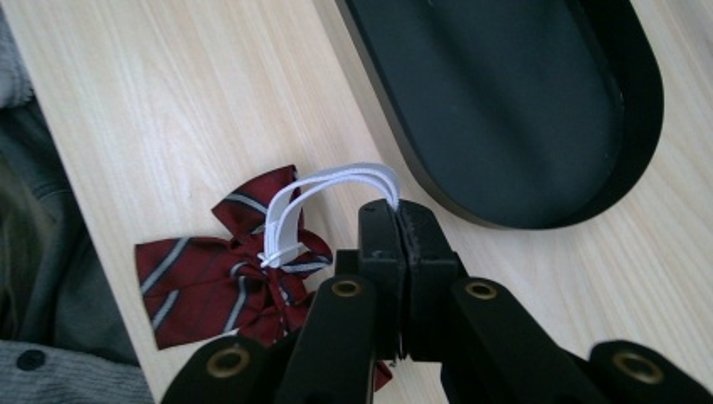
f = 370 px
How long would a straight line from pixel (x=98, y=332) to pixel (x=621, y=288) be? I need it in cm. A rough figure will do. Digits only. 40
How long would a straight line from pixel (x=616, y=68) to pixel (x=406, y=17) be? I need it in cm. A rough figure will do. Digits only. 14
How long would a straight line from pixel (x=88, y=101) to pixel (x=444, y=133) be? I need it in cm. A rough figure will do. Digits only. 23
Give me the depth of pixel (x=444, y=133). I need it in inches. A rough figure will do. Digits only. 9
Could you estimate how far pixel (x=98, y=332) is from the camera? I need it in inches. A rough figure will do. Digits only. 12
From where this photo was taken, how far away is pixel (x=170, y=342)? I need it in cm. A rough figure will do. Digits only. 21
